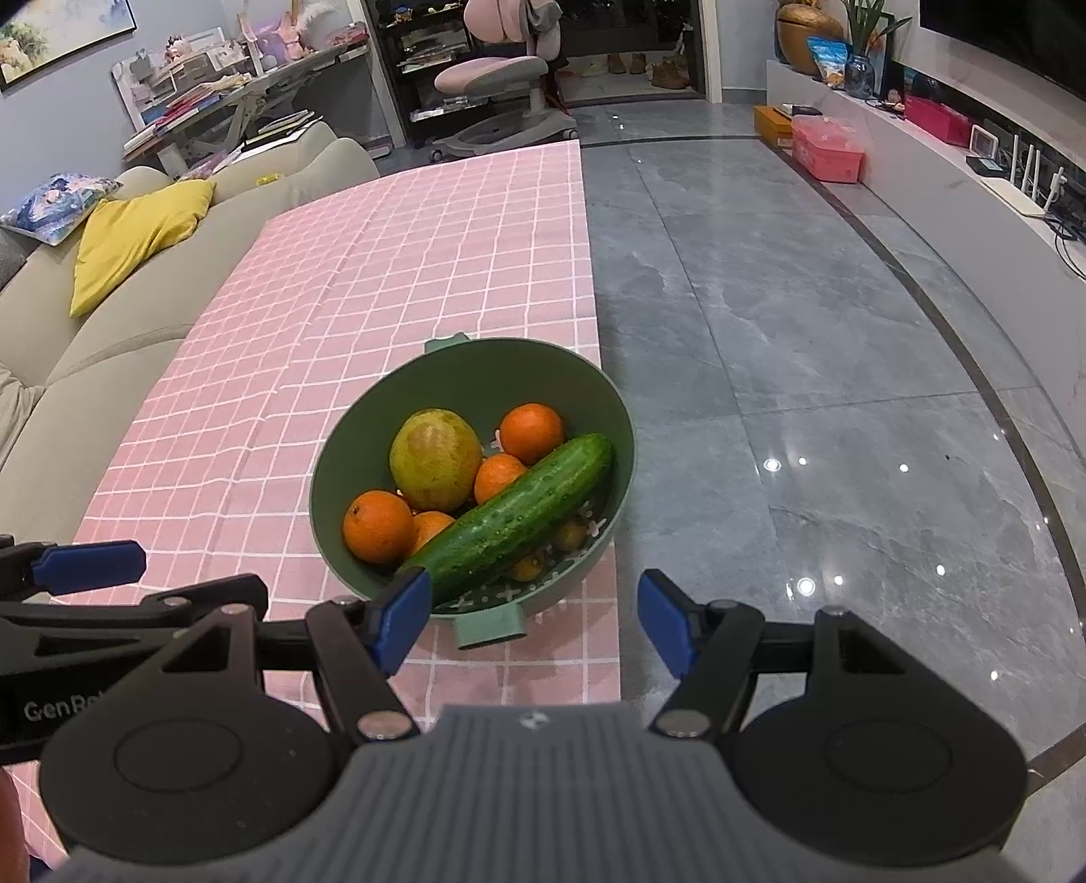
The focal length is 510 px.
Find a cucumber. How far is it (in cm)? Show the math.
Position in the image: (516, 516)
Opposite edges: (498, 493), (538, 547)
Span in the image = sqrt((538 - 498)**2 + (547 - 493)**2) = 67 px
Real span ~ 3.8 cm
Distance from the camera = focal length * real span / span in the image = 510 * 3.8 / 67 = 28.9 cm
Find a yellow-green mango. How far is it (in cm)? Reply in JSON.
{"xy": [434, 458], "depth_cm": 32.0}
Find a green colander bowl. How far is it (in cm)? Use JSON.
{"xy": [475, 373], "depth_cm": 35.5}
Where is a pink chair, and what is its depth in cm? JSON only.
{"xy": [501, 88], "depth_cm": 169.8}
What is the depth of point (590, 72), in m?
2.996
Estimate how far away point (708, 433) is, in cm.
87.8
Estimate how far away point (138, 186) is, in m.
1.132
